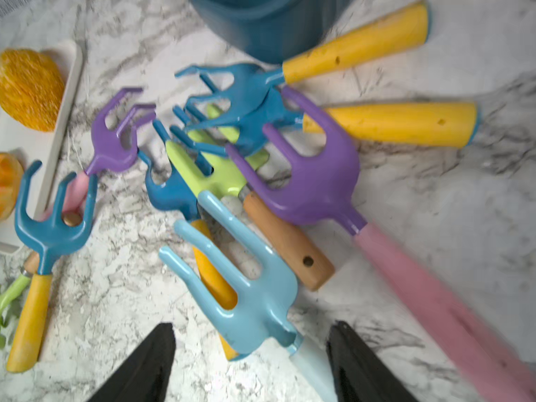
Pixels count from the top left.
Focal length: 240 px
### Q: in the gripper's frame, how should the end effector translate to align with the yellow handle at <399, 32>? Round it. Write numbers in words.
Right ten centimetres and up eleven centimetres.

### how far is the yellow handle at <399, 32> in front of gripper along the direction its pointing
Round it. Write numbers in words.
Fourteen centimetres.

